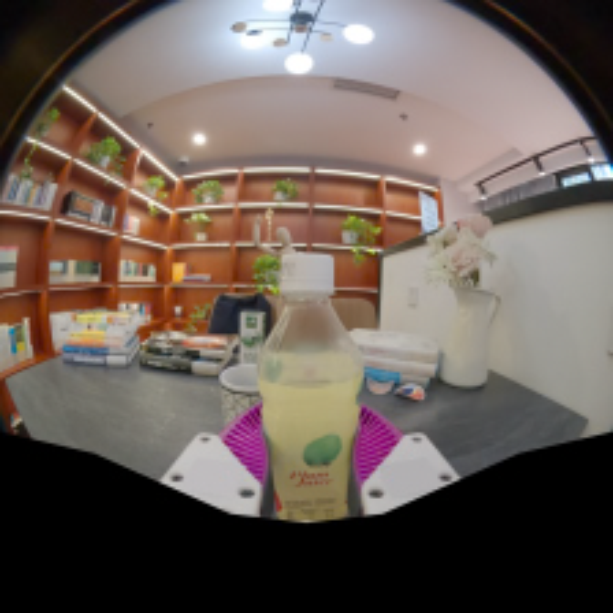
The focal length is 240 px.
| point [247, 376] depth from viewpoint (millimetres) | 289 |
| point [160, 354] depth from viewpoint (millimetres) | 481 |
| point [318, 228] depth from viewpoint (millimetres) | 2523 |
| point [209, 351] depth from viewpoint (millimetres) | 506 |
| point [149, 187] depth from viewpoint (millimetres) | 1837 |
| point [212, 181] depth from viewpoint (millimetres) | 2230 |
